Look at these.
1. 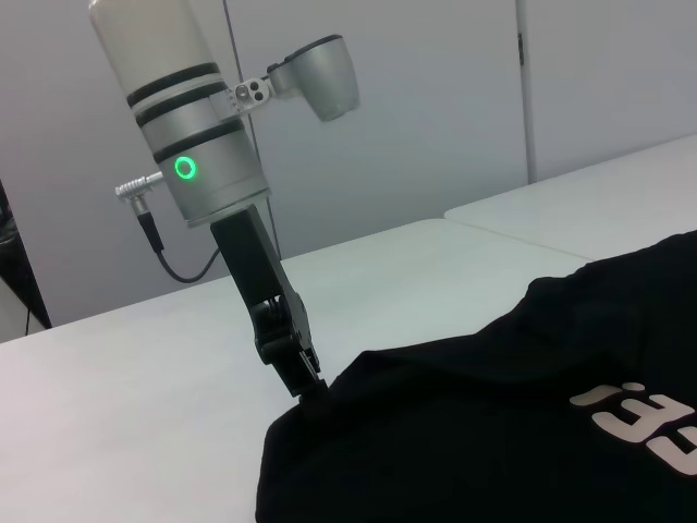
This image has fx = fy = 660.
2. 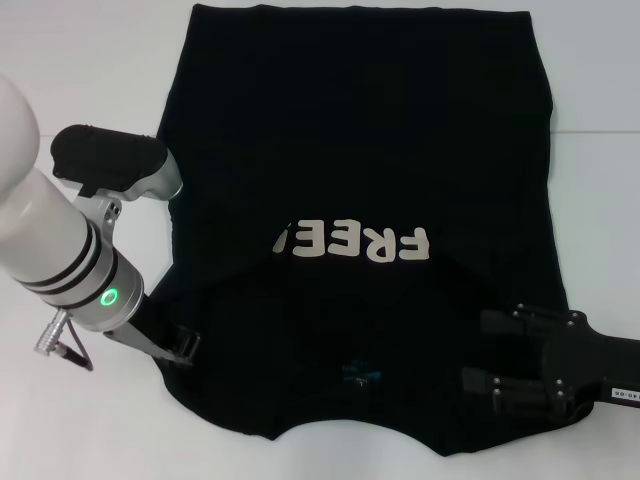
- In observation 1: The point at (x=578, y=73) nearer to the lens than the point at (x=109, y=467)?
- No.
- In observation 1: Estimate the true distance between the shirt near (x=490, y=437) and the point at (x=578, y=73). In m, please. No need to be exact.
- Approximately 0.75 metres.
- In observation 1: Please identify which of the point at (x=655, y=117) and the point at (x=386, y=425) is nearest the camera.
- The point at (x=386, y=425) is closer to the camera.
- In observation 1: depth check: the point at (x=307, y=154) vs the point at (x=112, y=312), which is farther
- the point at (x=307, y=154)
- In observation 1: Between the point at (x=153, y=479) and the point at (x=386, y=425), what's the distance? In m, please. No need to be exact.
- roughly 0.16 metres
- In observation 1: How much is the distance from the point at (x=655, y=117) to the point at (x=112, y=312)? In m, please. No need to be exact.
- I'd say 0.87 metres.
